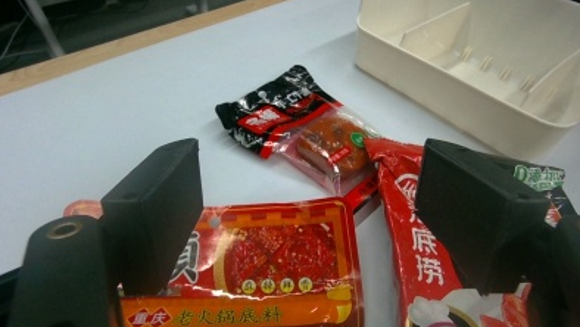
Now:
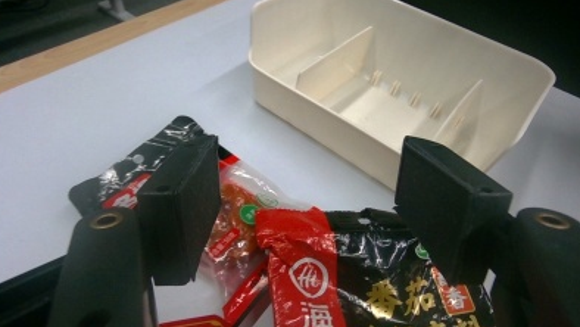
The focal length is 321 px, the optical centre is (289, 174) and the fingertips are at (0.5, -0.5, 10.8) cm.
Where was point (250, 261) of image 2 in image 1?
[359, 173]
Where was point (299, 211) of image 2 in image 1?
[401, 141]
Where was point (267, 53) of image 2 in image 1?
[372, 21]
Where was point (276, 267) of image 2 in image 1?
[385, 175]
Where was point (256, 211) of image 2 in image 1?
[363, 138]
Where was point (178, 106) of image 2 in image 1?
[289, 64]
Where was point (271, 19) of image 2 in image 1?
out of view
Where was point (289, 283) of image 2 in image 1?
[397, 190]
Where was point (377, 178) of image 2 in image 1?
[468, 131]
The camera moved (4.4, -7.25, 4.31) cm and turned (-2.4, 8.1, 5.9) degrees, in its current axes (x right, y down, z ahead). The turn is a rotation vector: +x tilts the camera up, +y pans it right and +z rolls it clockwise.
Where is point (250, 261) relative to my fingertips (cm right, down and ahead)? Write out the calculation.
Match in image 1: (359, 173)
Lens distortion: small
Corrected for the turn = (359, 173) rotated by (2.4, -8.1, -5.9) degrees = (312, 155)
Shift in y = 155 − 261 = -106 px
Pixels from centre = 155 − 174 = -19 px
Depth = (focal length × move down − pixels from centre × move ahead) / shift = (321 × (-7.25) − (-19) × 4.31) / (-106) = (-2327.25 − (-81.89)) / (-106) = -2245.36 / (-106) = 21.2 cm
Right of the camera = (x − centre x) × depth / focal length = (250 − 289) × 21.2 / 321 = -2.6 cm
Down from the camera = (y − centre y) × depth / focal length = (261 − 174) × 21.2 / 321 = 5.7 cm
Offset = (right, down, depth) − fingertips = (-2.6, 5.7, 21.2) − (0.5, -0.5, 10.8) = (-3.1, 6.2, 10.4) cm
Would closing now pinch that exact spot? no
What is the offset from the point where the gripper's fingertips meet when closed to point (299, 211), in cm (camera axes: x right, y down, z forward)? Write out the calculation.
Match in image 1: (401, 141)
Lens distortion: small
Corrected for the turn = (401, 141) rotated by (2.4, -8.1, -5.9) degrees = (348, 120)
Shift in y = 120 − 211 = -91 px
Pixels from centre = 120 − 174 = -54 px
Depth = (focal length × move down − pixels from centre × move ahead) / shift = (321 × (-7.25) − (-54) × 4.31) / (-91) = (-2327.25 − (-232.74)) / (-91) = -2094.51 / (-91) = 23.0 cm
Right of the camera = (x − centre x) × depth / focal length = (299 − 289) × 23.0 / 321 = 0.7 cm
Down from the camera = (y − centre y) × depth / focal length = (211 − 174) × 23.0 / 321 = 2.7 cm
Offset = (right, down, depth) − fingertips = (0.7, 2.7, 23.0) − (0.5, -0.5, 10.8) = (0.2, 3.2, 12.2) cm
Would closing now pinch that exact spot? no
